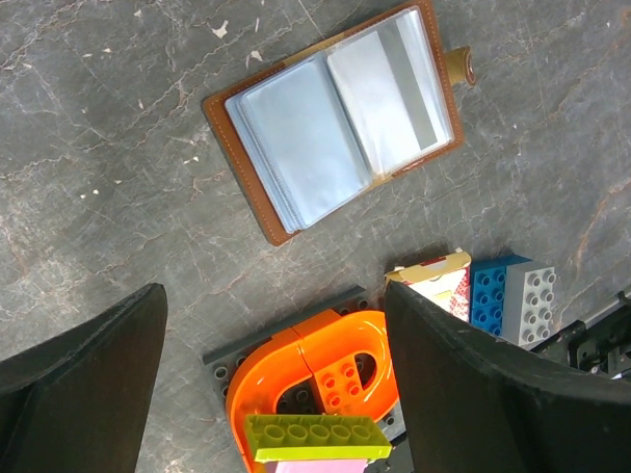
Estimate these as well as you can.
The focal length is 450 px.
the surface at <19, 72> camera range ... 21.7cm
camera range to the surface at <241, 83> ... 26.7cm
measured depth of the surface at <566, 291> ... 45.2cm
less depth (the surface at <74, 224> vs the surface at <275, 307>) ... The surface at <74, 224>
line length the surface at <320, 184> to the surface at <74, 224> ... 15.1cm
